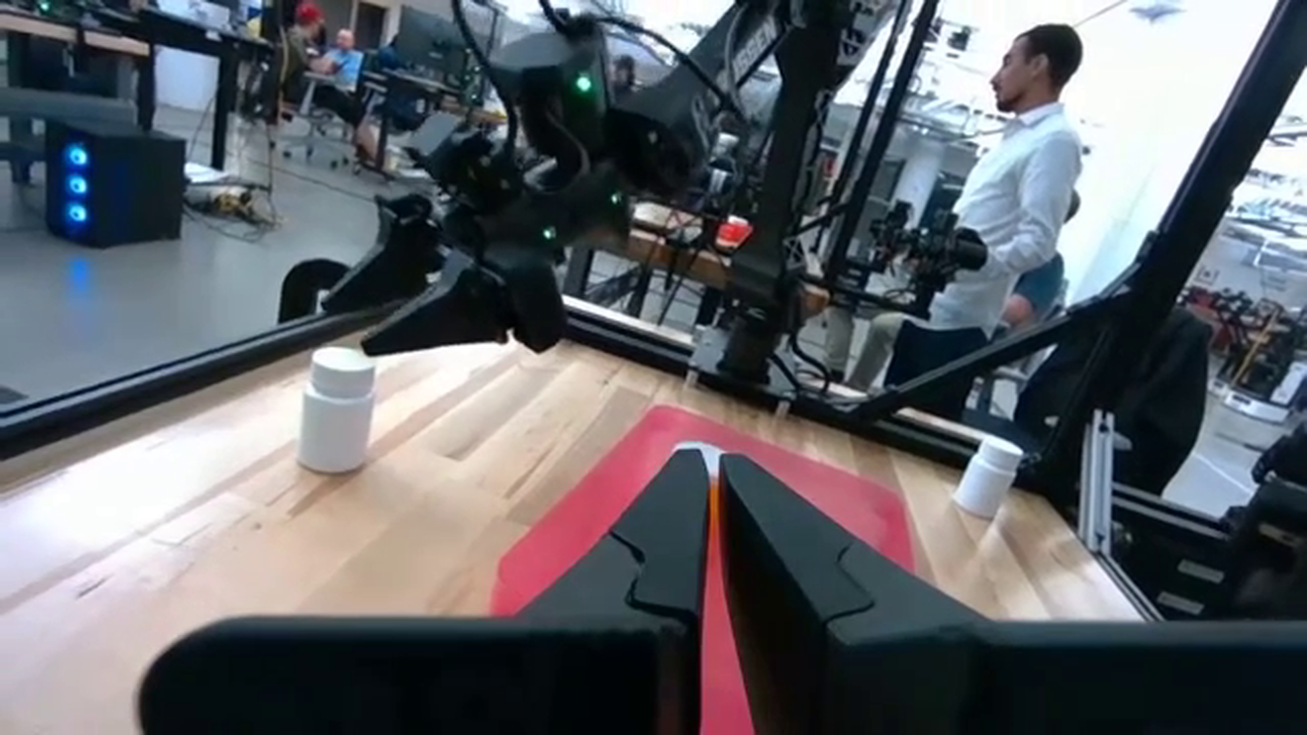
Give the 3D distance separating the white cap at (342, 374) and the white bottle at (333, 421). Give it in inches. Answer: 1.2 inches.
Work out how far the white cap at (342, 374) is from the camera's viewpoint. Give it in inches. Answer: 15.4 inches.
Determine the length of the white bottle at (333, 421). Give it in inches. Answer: 3.1 inches.
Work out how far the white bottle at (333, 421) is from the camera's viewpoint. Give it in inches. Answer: 15.7 inches.
